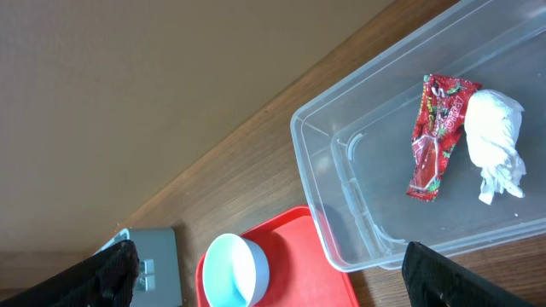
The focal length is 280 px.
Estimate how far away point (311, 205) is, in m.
0.283
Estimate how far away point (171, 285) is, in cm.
54.8
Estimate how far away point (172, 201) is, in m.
0.657
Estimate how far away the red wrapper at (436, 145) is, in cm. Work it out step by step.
Physical size ≈ 13.4 cm
Endpoints: (423, 200), (454, 78)
Size in pixels = sqrt((454 - 423)^2 + (200 - 78)^2) = 126 px
Depth = focal length * physical size / size in pixels = 280 * 13.4 / 126 = 29.8 cm
